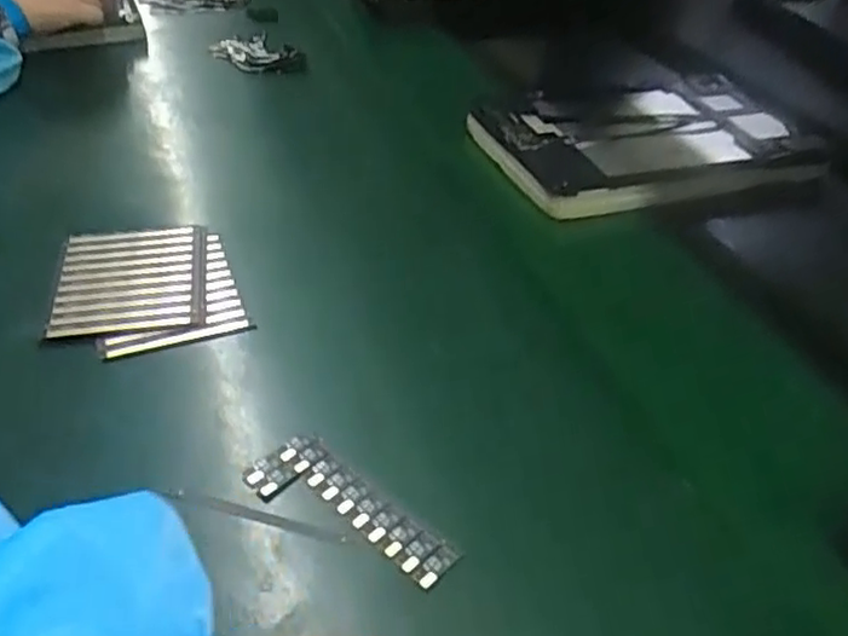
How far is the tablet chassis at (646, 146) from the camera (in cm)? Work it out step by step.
Endpoints: (510, 181), (817, 137)
Physical size ≈ 25.8 cm
Size in the image = sqrt((817 - 510)^2 + (181 - 137)^2) = 310 px
Focal length ≈ 790 px
Depth = focal length * physical size / size in the image = 790 * 25.8 / 310 = 65.7 cm
